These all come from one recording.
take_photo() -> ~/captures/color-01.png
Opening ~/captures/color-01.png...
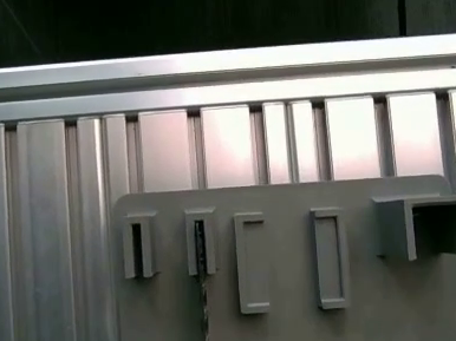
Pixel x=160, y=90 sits 30.1 cm from the camera.
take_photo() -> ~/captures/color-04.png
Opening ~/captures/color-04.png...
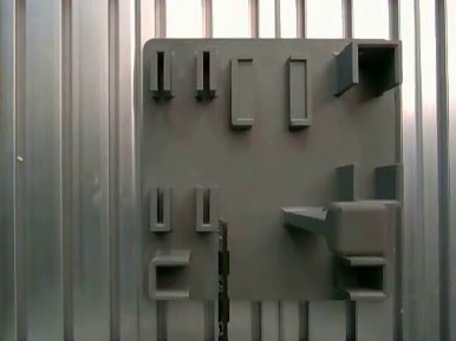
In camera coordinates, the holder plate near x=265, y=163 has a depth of 38.9 cm.
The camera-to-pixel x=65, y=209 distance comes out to 38.2 cm.
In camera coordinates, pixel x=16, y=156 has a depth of 38.1 cm.
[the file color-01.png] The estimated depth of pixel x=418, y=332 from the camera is 28.9 cm.
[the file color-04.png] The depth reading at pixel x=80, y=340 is 37.6 cm.
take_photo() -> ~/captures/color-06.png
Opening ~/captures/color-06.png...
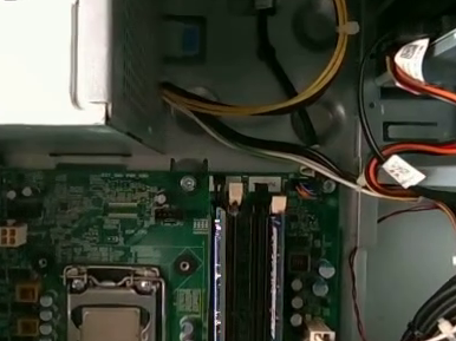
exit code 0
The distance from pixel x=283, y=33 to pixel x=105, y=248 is 14.9 cm.
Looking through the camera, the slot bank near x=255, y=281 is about 23.1 cm away.
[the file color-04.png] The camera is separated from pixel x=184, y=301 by 38.4 cm.
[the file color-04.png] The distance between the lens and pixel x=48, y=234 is 38.0 cm.
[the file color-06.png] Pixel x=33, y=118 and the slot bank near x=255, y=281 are 15.7 cm apart.
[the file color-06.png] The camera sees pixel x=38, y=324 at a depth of 23.2 cm.
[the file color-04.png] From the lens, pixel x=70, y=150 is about 38.4 cm away.
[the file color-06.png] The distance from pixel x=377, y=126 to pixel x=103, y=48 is 18.6 cm.
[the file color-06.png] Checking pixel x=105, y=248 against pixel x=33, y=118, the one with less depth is pixel x=33, y=118.
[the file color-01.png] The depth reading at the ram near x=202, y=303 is 27.2 cm.
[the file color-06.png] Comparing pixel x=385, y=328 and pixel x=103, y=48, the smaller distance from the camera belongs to pixel x=103, y=48.
